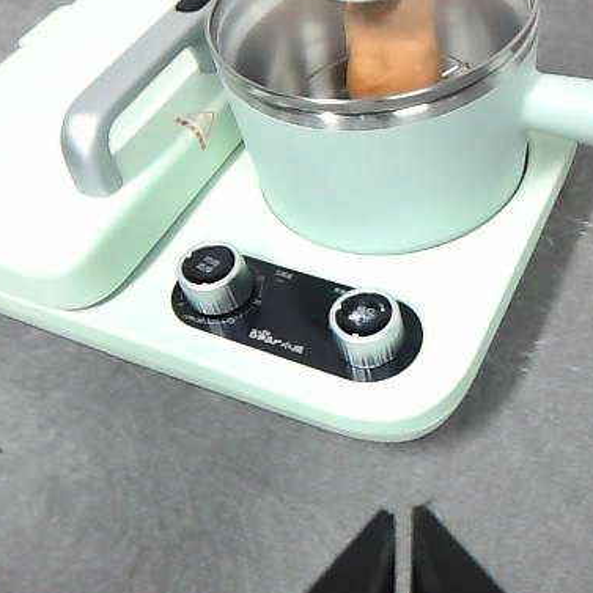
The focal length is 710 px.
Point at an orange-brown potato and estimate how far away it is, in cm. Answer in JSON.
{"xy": [394, 51], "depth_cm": 33.5}
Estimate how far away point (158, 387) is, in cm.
40.4
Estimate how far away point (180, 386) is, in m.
0.403
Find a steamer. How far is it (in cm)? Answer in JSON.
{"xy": [379, 161], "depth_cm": 32.0}
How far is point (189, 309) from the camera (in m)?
0.356
